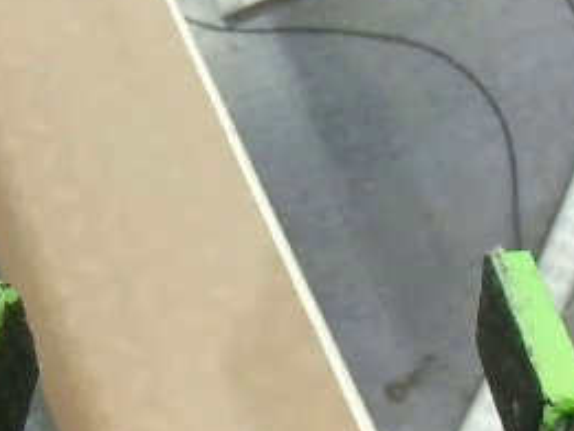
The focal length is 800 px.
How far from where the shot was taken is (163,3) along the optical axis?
0.339 metres

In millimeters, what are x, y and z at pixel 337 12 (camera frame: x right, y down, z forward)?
(83, -328, 1272)

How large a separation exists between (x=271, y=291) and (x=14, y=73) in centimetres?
15.2

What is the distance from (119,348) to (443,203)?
3.077 feet

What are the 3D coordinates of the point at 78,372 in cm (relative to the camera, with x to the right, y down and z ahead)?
(-8.5, 6.6, 32.1)

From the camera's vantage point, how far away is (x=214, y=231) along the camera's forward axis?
0.321 metres

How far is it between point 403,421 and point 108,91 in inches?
37.10

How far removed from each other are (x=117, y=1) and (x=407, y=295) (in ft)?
2.999

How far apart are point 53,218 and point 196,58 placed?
9.2 cm

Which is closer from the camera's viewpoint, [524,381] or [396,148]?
[524,381]

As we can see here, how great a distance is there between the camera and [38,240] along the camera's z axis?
0.332 m

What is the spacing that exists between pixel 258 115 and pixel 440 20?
330mm

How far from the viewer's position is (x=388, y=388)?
1.179m

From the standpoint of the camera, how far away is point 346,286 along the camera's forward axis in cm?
120.7

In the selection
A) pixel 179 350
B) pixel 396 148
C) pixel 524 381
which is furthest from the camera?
pixel 396 148

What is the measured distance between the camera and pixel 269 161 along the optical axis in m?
1.252

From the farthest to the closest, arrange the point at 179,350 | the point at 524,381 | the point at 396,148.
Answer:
the point at 396,148 > the point at 179,350 > the point at 524,381

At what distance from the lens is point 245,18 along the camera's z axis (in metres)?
1.294

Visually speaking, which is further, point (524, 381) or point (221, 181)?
point (221, 181)

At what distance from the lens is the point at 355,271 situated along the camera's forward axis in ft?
3.965

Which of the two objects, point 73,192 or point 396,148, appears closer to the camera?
point 73,192

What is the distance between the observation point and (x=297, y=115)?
4.126 ft

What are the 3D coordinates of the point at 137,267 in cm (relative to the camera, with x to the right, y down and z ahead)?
(-6.1, 2.2, 32.4)
